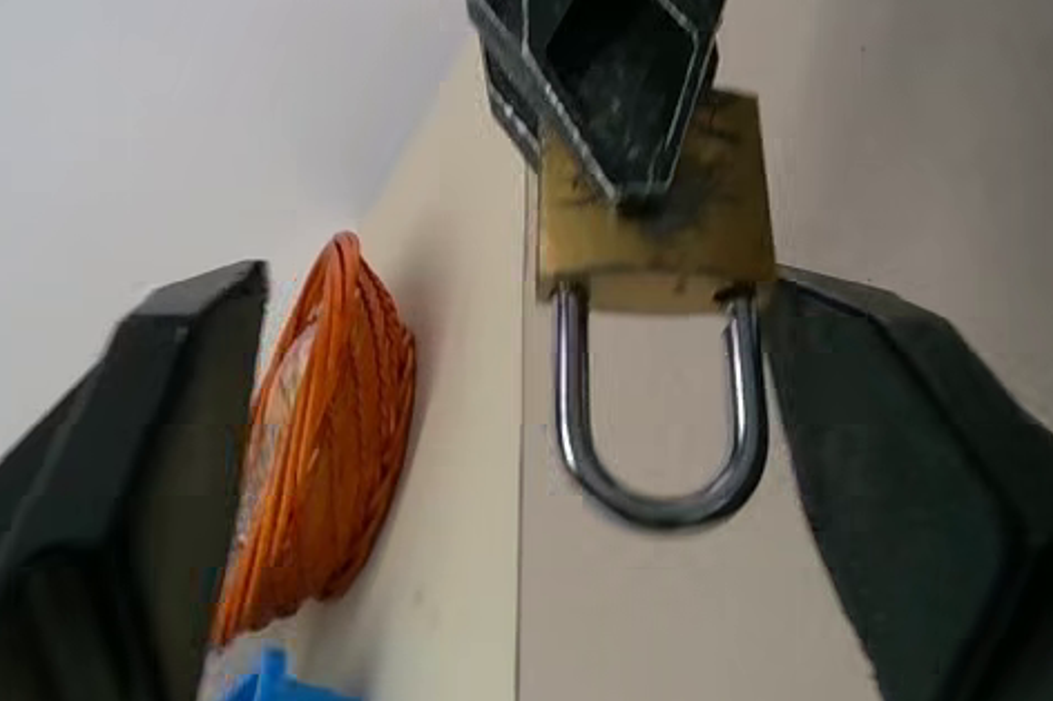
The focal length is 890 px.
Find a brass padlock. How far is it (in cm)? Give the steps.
Position in the image: (694, 255)
Opposite edges: (556, 326), (755, 304)
Apparent size = √((755 − 556)² + (326 − 304)²) = 200 px
True size ≈ 2.1 cm
Depth = focal length × true size ÷ apparent size = 890 × 2.1 ÷ 200 = 9.3 cm
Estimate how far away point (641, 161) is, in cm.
8.4
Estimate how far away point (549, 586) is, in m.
0.301
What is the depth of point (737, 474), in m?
0.090
